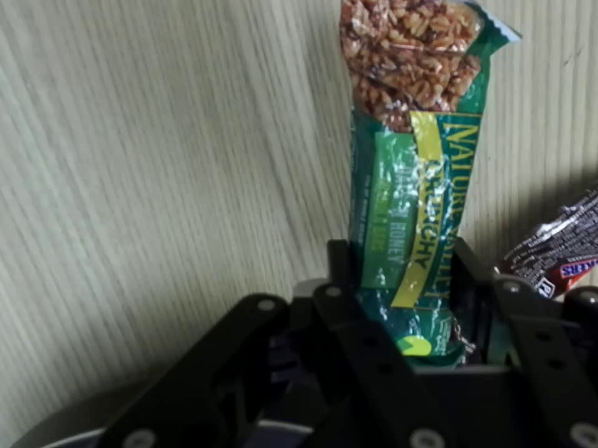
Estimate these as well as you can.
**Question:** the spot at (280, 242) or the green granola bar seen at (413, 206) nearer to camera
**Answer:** green granola bar seen at (413, 206)

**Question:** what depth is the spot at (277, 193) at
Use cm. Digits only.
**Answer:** 20.6

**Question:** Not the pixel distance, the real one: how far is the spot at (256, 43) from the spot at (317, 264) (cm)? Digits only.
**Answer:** 10.3

